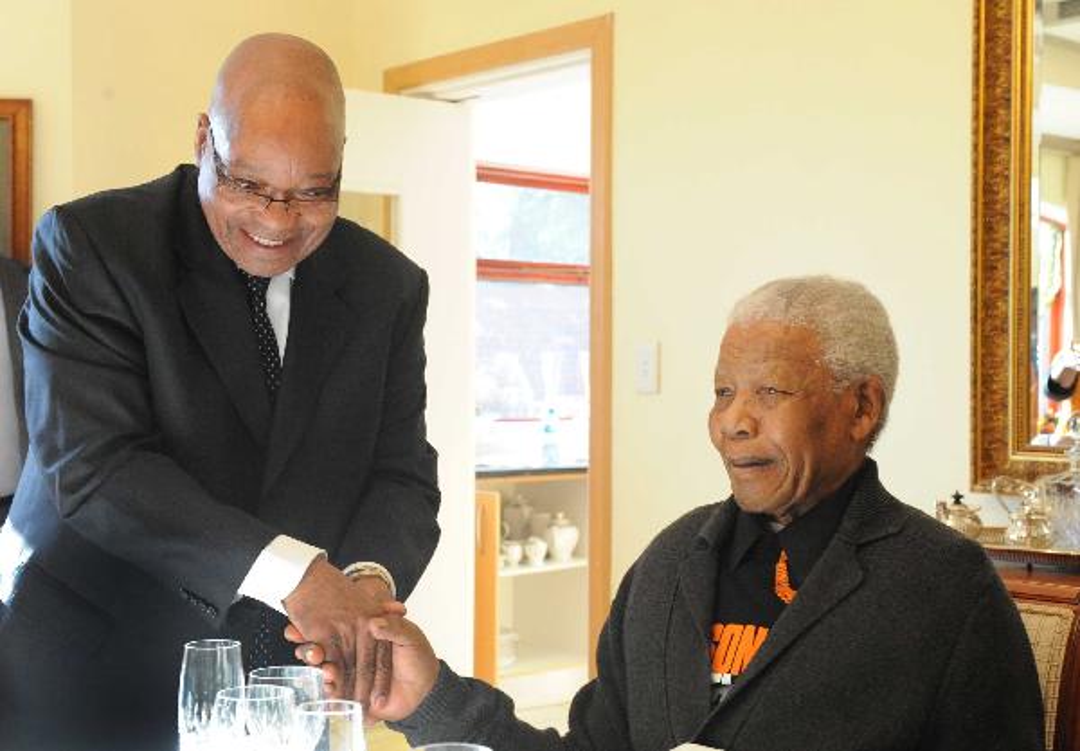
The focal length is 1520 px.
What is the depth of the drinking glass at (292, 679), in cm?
142.8
